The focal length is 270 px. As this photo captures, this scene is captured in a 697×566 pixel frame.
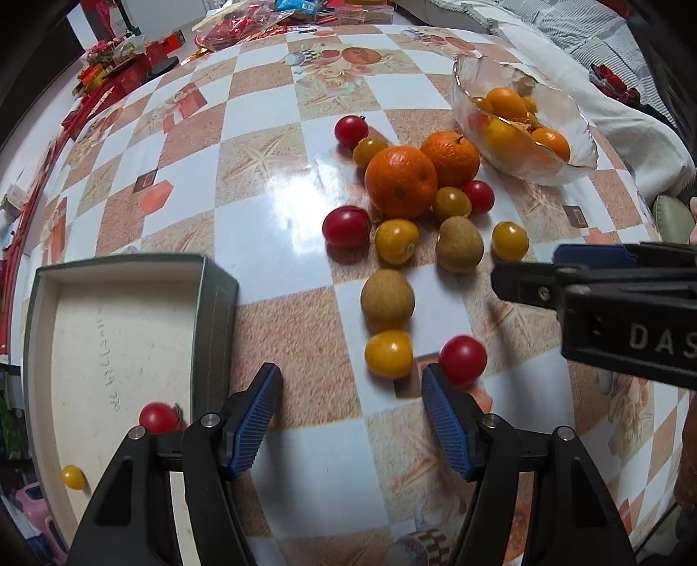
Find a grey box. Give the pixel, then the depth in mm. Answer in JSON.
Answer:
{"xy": [216, 296], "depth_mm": 109}

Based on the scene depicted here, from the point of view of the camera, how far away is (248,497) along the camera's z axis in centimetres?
10.5

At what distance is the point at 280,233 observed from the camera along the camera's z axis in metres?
0.14

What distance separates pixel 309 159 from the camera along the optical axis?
0.516ft

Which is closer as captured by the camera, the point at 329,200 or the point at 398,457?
the point at 398,457

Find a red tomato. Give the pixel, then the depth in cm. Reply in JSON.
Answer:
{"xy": [463, 360], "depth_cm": 10.8}

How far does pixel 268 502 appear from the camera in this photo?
10.5 cm

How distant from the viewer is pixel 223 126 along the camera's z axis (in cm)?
17.0

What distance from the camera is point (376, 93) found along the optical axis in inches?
7.03

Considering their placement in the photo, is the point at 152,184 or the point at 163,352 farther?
the point at 152,184

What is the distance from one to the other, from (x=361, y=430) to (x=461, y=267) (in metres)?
0.09

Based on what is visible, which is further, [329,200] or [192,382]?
[329,200]

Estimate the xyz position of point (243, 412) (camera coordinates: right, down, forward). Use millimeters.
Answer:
(-37, 39, 81)

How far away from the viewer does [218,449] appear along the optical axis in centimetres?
6.5

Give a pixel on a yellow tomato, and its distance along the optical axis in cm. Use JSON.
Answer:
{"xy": [389, 354], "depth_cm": 10.8}

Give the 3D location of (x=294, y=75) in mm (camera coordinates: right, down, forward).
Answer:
(-54, -212, 188)

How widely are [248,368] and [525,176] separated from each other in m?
0.20

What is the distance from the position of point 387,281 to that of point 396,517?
0.397 ft

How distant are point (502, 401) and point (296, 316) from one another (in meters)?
0.12

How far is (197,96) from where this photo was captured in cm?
18.8
